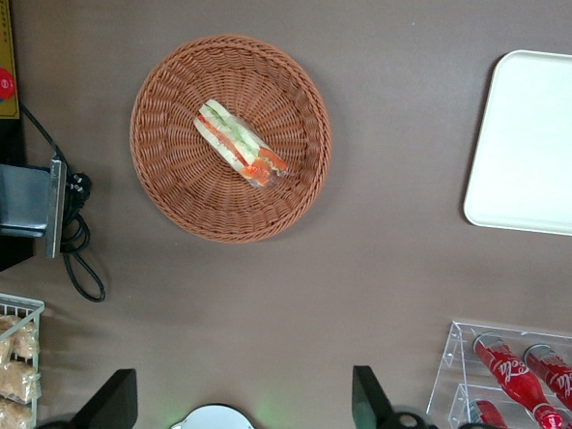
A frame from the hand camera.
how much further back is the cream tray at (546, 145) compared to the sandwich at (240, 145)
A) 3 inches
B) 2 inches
A
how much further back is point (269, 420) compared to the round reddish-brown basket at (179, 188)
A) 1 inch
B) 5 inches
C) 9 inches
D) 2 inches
B
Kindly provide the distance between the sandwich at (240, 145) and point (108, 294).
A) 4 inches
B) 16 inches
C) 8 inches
B
